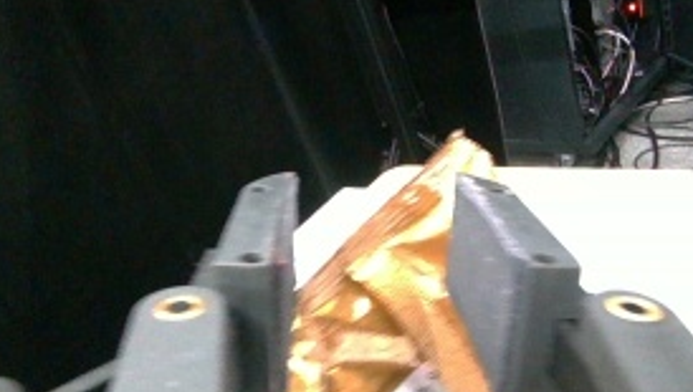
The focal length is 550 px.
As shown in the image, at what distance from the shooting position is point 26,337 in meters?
0.95

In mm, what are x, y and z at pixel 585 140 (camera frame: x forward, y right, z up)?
(1611, 688, 160)

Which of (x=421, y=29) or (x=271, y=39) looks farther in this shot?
(x=421, y=29)

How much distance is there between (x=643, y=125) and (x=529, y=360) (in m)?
1.86

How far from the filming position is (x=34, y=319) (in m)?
0.96

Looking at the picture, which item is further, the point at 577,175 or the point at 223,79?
the point at 223,79

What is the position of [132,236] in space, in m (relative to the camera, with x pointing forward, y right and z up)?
(1.083, -0.430, -0.082)

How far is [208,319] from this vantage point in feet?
0.22

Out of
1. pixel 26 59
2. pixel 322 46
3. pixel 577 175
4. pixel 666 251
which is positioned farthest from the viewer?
pixel 322 46

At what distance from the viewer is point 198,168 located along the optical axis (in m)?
1.18

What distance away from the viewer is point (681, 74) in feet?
6.01

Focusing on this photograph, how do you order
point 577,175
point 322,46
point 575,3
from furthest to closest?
1. point 575,3
2. point 322,46
3. point 577,175

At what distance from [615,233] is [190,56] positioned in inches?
38.75

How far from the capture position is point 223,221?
1.23 m

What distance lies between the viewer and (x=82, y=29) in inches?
39.19

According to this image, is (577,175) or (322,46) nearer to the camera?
(577,175)

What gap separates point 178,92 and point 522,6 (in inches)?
33.92

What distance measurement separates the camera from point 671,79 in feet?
6.09

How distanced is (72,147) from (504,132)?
1.06 metres

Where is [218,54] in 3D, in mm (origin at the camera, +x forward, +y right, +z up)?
(1201, -282, 312)

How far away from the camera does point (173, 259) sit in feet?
3.76

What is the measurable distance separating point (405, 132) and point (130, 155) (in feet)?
2.43

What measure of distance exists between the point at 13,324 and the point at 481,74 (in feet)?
3.86
